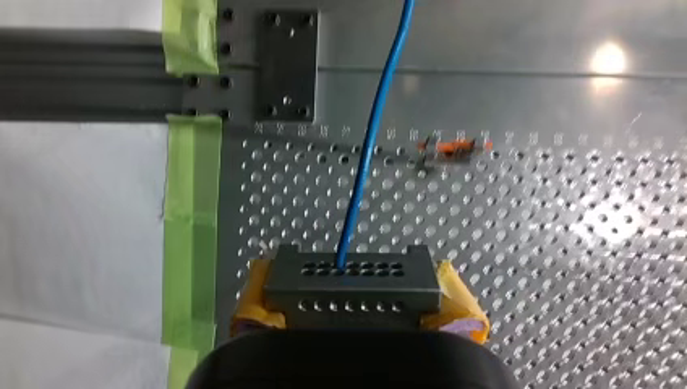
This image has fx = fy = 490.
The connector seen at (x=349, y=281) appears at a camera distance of 5 inches.
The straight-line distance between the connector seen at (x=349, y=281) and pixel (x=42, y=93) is 19 inches.
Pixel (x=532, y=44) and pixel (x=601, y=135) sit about 4 inches from each other.
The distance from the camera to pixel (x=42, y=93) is 19 inches.
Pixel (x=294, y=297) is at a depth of 5 inches.
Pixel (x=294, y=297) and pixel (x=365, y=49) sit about 14 inches from each other.
